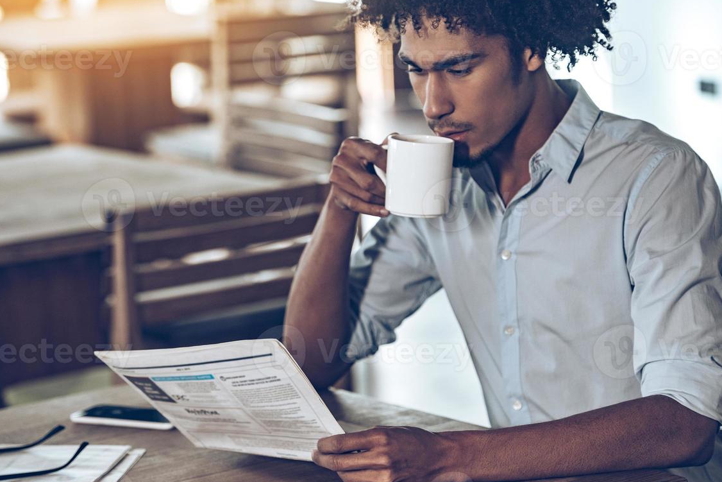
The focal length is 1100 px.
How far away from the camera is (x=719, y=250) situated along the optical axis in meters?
1.28

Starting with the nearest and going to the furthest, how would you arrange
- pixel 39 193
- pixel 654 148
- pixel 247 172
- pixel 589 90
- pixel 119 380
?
pixel 654 148
pixel 119 380
pixel 39 193
pixel 247 172
pixel 589 90

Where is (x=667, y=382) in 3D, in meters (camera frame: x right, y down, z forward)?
(0.32, 0.15, 1.17)

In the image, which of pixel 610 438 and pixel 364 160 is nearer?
pixel 610 438

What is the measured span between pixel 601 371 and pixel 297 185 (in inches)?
38.9

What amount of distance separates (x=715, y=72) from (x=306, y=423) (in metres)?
5.06

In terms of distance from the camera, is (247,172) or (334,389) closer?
(334,389)

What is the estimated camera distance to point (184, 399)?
1208 mm

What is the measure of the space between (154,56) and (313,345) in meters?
3.34

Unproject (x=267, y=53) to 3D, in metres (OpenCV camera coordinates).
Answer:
(-0.33, -0.66, 3.84)

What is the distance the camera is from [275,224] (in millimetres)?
2268

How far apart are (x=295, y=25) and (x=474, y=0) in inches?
98.0

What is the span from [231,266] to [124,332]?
0.91ft

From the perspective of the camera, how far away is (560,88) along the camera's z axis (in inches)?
59.7

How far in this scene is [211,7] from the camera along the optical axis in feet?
20.8

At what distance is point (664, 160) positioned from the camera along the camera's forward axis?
1330mm

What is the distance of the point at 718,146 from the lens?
582 cm

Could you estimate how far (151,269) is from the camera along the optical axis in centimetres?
212

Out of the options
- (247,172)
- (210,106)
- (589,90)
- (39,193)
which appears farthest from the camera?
(589,90)

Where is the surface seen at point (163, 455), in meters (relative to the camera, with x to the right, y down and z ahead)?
(-0.23, 0.24, 1.25)

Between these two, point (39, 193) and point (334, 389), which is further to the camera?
point (39, 193)

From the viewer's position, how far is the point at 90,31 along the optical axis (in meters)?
4.46

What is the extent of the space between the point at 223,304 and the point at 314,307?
0.78m
